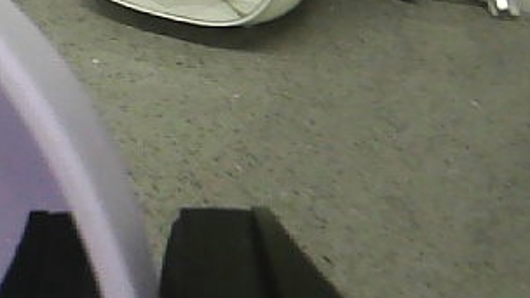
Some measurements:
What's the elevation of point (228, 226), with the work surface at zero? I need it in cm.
27.5
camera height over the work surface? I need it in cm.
35.2
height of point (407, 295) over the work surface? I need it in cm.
0.0
